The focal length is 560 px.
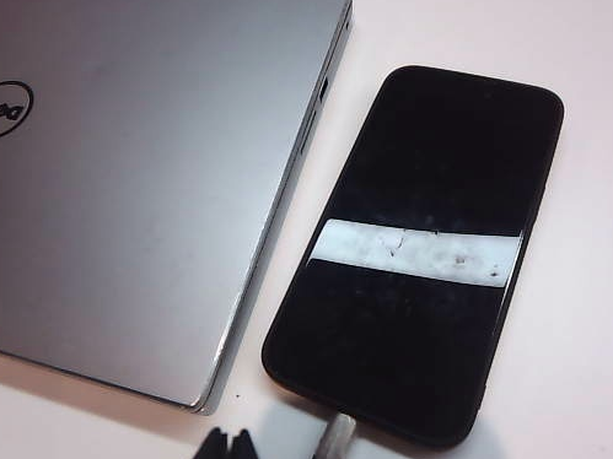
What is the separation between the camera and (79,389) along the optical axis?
22.6cm

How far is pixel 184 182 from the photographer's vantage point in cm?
24.8

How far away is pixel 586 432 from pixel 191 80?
0.226 metres

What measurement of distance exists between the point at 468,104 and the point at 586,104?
0.178 ft

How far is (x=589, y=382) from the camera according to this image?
0.663ft

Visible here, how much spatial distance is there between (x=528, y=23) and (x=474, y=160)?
0.329 feet

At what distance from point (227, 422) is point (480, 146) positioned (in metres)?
0.154

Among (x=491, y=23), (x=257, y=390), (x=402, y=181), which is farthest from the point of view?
(x=491, y=23)

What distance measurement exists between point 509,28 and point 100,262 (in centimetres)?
23.1

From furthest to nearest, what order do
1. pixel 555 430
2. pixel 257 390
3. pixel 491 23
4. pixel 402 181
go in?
pixel 491 23
pixel 402 181
pixel 257 390
pixel 555 430

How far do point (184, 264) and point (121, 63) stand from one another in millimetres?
130

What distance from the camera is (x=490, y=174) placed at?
0.235m

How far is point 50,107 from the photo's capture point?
283 millimetres

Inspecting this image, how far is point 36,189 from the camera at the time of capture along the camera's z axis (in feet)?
0.844

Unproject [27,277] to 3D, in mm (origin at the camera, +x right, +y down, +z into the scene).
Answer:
(-119, 21, 234)

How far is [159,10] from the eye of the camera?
1.013 ft

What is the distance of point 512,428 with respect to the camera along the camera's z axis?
7.79 inches

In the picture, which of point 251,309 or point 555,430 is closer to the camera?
point 555,430

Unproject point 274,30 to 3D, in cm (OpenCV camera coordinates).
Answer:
(-1.6, -10.2, 28.8)

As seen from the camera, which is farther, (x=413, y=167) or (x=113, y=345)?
(x=413, y=167)

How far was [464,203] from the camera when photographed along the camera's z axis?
229 mm

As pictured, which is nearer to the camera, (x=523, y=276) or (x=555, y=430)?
(x=555, y=430)

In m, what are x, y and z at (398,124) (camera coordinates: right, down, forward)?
(0.042, -0.048, 0.257)
